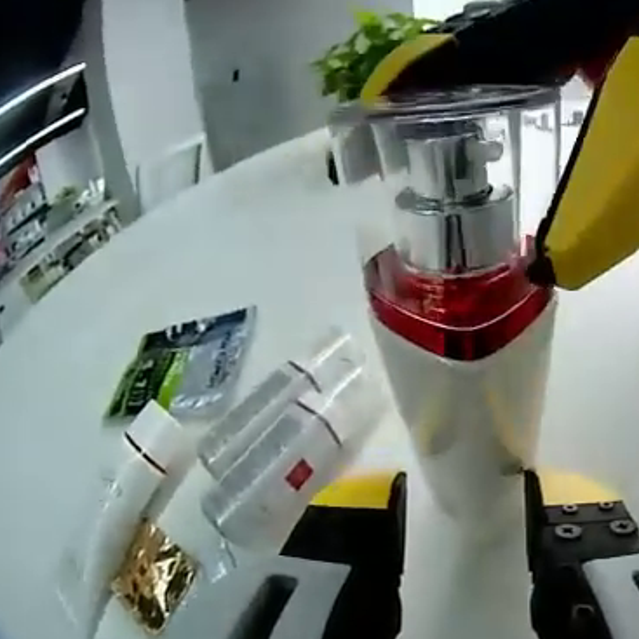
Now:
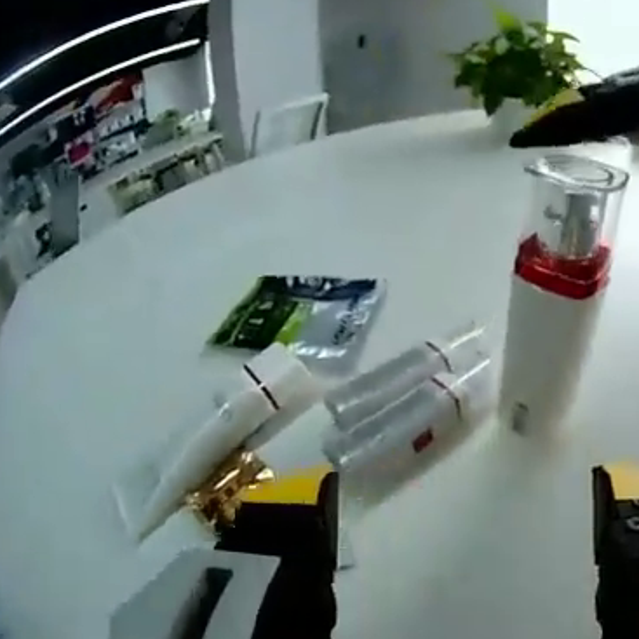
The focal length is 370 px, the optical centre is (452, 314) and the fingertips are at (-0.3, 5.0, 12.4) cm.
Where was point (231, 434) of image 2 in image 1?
[128, 509]
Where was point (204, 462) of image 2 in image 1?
[114, 544]
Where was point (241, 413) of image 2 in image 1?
[130, 486]
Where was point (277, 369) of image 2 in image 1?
[152, 431]
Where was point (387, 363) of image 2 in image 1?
[249, 396]
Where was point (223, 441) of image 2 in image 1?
[125, 518]
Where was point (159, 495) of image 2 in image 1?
[88, 586]
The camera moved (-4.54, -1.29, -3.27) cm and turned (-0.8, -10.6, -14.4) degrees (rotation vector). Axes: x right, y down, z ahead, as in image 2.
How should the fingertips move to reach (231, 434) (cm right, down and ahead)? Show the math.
Match in image 1: (128, 509)
Lens distortion: too large to triangulate
Depth ≈ 20.2 cm
Right of the camera ≈ -14.5 cm
Down from the camera ≈ 7.9 cm
Offset = (right, down, depth) − fingertips = (-14.5, 7.9, 20.2) − (-0.3, 5.0, 12.4) = (-14.2, 2.9, 7.8) cm
Between the fingers? no
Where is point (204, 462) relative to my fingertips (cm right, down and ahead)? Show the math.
Match in image 1: (114, 544)
Lens distortion: too large to triangulate
Depth ≈ 18.7 cm
Right of the camera ≈ -16.2 cm
Down from the camera ≈ 9.7 cm
Offset = (right, down, depth) − fingertips = (-16.2, 9.7, 18.7) − (-0.3, 5.0, 12.4) = (-15.9, 4.7, 6.3) cm
Between the fingers? no
